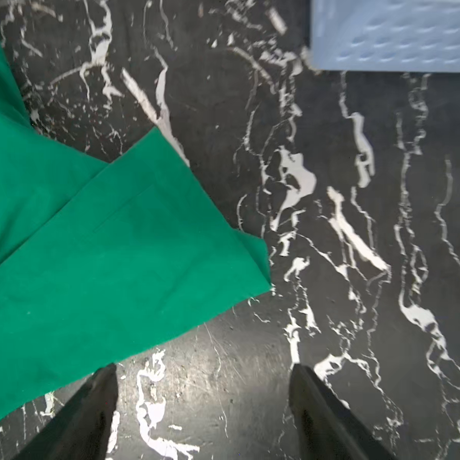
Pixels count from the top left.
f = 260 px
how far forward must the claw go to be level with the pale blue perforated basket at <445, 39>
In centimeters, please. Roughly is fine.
~12 cm
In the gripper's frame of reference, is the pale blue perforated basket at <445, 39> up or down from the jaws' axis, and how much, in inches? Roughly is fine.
up: 5 in
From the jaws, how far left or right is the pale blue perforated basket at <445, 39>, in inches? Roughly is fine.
right: 6 in
